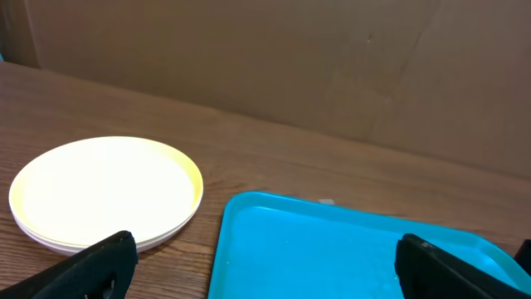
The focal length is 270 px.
In the end effector's own frame, reaching the turquoise tray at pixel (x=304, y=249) takes a move of 46 millimeters right, 176 millimeters down and 167 millimeters forward.
